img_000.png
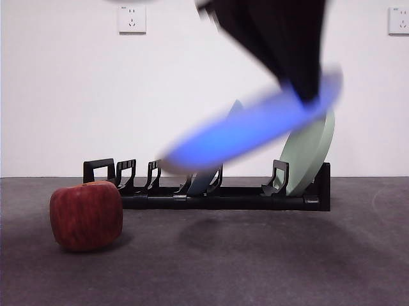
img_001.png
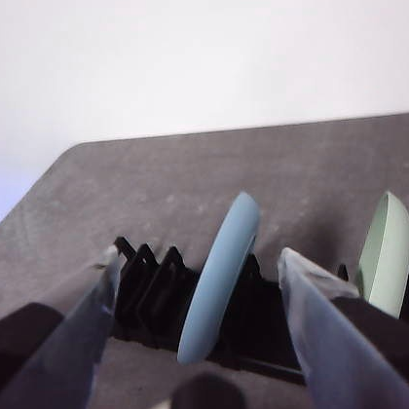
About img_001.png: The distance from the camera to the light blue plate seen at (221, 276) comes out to 40.5 cm.
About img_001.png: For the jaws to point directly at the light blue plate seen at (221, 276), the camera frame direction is down.
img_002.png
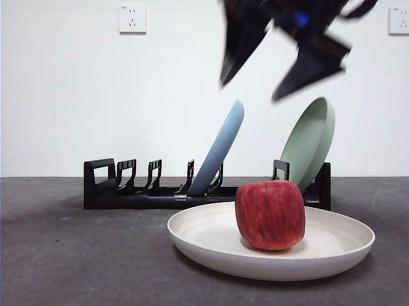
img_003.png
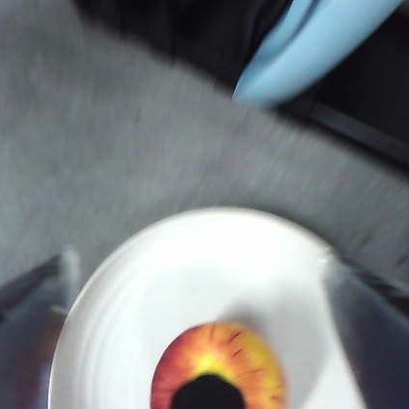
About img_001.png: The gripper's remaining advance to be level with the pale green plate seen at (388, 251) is 17.3 cm.
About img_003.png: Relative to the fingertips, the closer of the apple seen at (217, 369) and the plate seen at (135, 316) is the apple.
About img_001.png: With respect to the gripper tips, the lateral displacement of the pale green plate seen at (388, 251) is 14.1 cm right.
